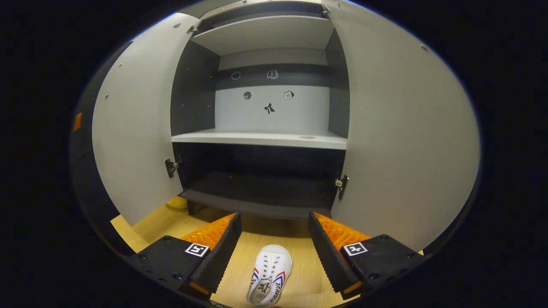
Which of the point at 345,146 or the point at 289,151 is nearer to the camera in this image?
the point at 345,146

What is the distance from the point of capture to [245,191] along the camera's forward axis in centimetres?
40.6

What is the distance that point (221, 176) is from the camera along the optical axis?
50.4 cm

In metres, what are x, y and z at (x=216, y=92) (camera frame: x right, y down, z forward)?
(-0.267, -0.340, 0.526)

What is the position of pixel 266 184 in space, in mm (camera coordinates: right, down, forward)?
(-28, 107, 461)

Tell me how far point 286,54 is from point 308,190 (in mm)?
619

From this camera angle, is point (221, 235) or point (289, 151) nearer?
point (221, 235)

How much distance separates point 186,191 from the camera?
36.3cm

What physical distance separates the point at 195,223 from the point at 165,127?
1.169 feet

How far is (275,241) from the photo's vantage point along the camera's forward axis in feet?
1.061

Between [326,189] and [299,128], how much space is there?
284 mm

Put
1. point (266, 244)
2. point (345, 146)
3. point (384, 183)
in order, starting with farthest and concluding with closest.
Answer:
point (266, 244) > point (345, 146) > point (384, 183)

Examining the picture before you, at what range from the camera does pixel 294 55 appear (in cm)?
42.2

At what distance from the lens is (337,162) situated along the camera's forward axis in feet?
0.978

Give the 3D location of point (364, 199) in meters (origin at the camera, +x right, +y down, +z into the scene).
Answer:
(0.138, 0.074, 0.168)

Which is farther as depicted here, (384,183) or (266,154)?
(266,154)

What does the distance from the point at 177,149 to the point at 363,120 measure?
47.8 cm

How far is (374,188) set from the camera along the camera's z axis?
0.484 ft

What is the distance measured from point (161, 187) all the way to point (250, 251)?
1.024 ft

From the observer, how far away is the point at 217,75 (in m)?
0.498

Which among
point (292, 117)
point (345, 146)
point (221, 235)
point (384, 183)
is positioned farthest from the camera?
point (292, 117)

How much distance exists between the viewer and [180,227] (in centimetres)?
31.3

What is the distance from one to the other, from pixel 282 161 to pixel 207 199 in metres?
0.324
